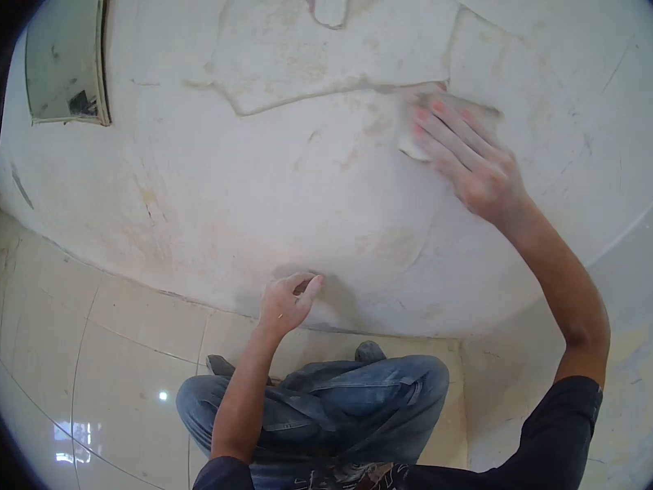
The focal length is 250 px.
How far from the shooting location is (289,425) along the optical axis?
1.257 feet

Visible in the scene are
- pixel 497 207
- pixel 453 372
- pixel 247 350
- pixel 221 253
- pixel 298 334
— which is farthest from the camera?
pixel 453 372

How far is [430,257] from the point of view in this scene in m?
0.375

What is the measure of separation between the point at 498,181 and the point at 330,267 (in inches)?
11.65

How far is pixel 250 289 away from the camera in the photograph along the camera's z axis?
0.530 metres

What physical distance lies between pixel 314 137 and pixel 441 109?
0.125 m

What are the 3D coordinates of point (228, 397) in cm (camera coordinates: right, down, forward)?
(-15.4, 23.0, 30.9)

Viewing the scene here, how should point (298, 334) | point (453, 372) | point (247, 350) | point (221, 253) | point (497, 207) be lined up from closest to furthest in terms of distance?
point (497, 207)
point (247, 350)
point (221, 253)
point (298, 334)
point (453, 372)

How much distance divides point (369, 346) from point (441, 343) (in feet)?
1.083

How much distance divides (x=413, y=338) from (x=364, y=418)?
0.354 meters

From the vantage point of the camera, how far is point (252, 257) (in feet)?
1.376

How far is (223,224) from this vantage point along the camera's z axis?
13.80 inches

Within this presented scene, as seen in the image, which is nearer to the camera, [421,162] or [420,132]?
[420,132]

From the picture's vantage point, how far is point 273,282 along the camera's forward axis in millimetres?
385

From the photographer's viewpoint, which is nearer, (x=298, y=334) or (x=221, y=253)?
(x=221, y=253)

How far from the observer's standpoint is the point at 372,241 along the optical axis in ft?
1.178

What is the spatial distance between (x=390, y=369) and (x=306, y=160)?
458 mm

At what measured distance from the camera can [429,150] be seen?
0.679 feet

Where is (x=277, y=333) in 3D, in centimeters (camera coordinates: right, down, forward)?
(-7.5, 13.2, 35.9)

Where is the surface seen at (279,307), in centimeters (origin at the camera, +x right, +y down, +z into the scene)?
(-7.1, 9.3, 36.4)

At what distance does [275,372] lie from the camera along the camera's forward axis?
55.6 centimetres

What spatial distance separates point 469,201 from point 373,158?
106 mm
